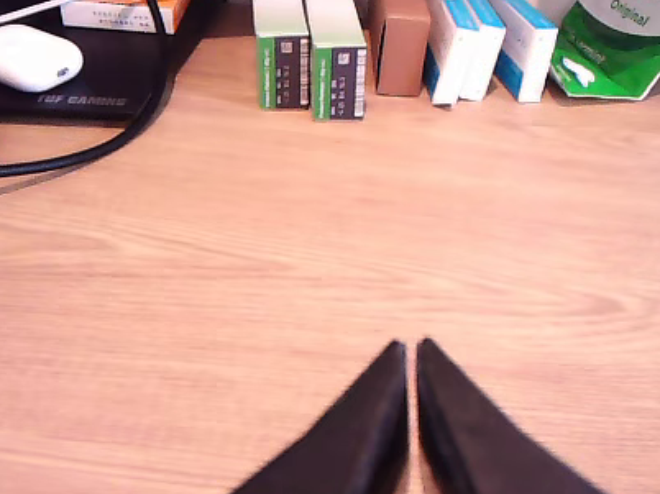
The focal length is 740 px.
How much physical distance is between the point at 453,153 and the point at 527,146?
0.158ft

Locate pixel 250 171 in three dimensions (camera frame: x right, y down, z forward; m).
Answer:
(-0.043, -0.041, 0.402)

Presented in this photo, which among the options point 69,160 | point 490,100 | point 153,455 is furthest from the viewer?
point 490,100

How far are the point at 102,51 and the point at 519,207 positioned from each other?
0.942 feet

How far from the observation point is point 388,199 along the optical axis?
38.4cm

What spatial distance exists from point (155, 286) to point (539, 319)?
0.16 meters

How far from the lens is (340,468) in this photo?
8.9cm

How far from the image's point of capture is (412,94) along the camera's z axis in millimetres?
485

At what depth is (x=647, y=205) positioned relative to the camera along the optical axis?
386 millimetres

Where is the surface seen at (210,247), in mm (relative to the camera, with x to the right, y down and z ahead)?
(-54, 0, 348)

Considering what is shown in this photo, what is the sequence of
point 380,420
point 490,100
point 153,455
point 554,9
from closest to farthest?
point 380,420, point 153,455, point 490,100, point 554,9

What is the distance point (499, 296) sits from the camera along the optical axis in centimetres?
32.5

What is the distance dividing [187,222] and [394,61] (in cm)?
18.8

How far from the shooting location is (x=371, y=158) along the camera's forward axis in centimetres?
41.8

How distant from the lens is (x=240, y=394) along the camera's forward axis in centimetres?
27.8

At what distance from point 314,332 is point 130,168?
0.16 metres

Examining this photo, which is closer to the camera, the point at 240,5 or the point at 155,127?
the point at 155,127

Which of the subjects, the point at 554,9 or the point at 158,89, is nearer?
the point at 158,89

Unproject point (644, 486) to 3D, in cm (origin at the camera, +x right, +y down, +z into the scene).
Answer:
(10.6, 8.1, 24.9)

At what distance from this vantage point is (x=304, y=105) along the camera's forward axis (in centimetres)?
46.2

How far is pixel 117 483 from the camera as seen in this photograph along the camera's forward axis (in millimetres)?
249

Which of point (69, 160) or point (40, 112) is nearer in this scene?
point (69, 160)

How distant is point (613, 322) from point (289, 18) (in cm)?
26.6
